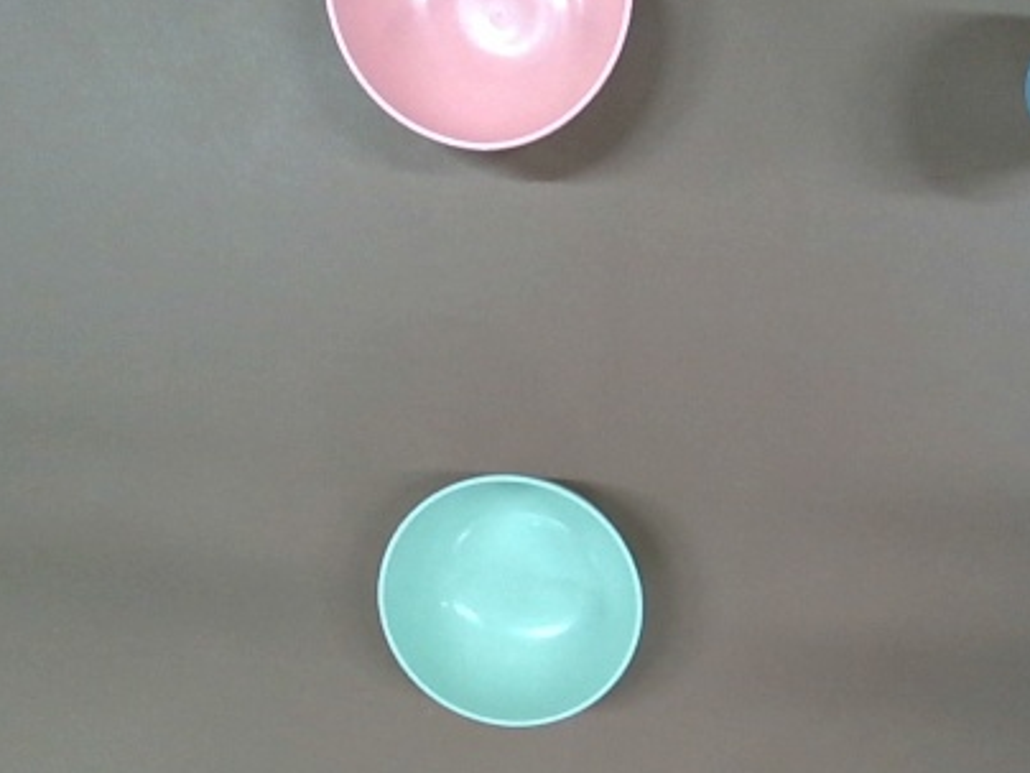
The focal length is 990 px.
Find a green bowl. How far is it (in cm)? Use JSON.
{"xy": [508, 588], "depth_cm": 55.8}
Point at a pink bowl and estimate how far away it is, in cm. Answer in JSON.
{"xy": [480, 14], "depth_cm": 47.5}
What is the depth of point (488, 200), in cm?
50.5
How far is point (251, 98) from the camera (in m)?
0.497
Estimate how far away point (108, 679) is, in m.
0.584
